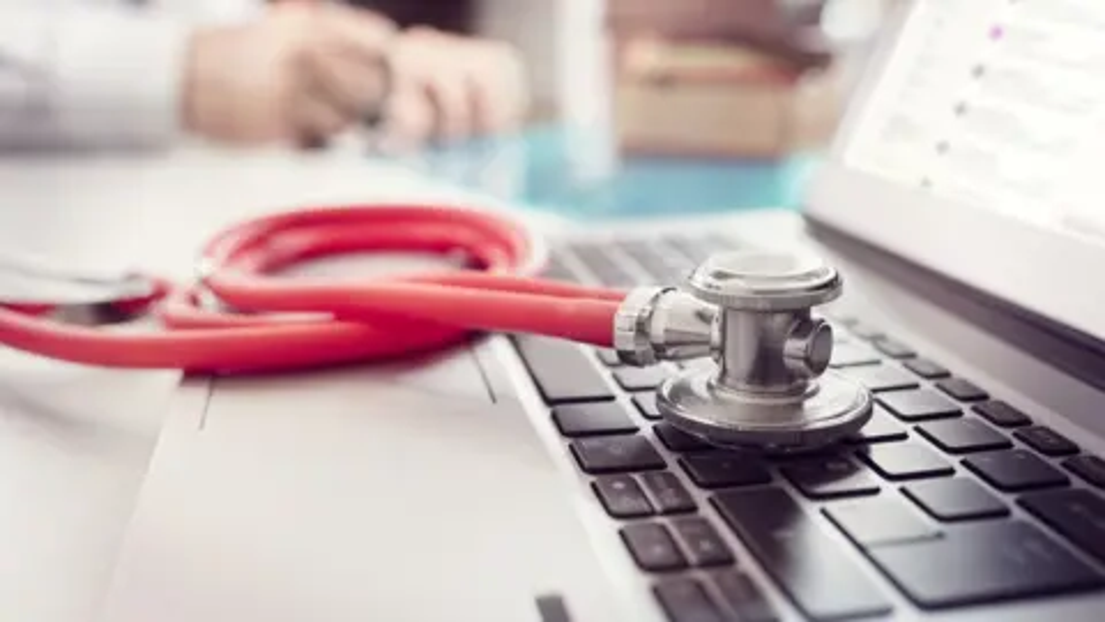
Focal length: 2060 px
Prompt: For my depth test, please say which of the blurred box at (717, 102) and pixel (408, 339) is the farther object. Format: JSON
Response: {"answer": "blurred box at (717, 102)"}

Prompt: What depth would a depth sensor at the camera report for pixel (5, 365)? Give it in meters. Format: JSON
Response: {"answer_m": 0.744}

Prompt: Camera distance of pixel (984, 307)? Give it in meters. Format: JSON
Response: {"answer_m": 0.720}

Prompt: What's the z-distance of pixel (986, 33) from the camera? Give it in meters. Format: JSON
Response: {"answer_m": 0.760}

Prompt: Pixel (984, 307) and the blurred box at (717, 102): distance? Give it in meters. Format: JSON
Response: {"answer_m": 0.946}

